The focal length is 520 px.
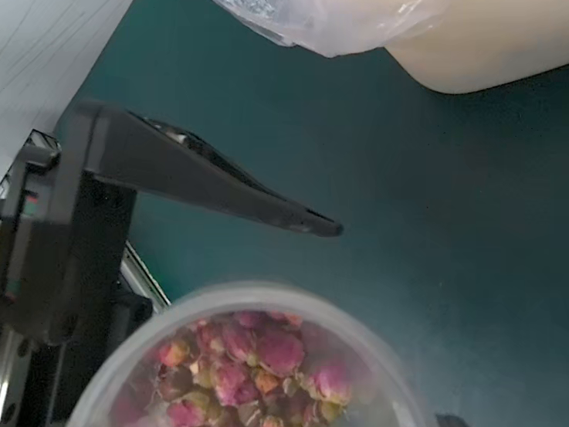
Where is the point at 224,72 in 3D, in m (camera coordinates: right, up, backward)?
(-0.066, 0.145, -0.550)

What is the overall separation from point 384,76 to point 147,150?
0.322 meters

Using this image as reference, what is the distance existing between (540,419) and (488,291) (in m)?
0.075

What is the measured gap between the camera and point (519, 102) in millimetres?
386

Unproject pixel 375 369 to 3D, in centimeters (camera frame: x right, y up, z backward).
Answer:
(1.5, -2.4, -9.3)

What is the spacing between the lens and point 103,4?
68.4cm

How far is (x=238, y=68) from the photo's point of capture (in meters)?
0.539

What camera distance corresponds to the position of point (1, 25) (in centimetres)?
61.1

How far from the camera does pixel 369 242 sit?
0.420 m

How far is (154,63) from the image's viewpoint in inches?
24.19

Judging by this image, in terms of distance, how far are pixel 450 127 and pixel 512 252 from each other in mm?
99

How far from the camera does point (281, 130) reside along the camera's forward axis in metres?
0.491

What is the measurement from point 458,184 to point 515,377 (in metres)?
0.125

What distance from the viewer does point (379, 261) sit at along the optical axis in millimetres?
412

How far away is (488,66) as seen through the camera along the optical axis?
35.6cm

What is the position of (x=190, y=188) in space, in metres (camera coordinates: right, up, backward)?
(-0.032, 0.009, -0.175)
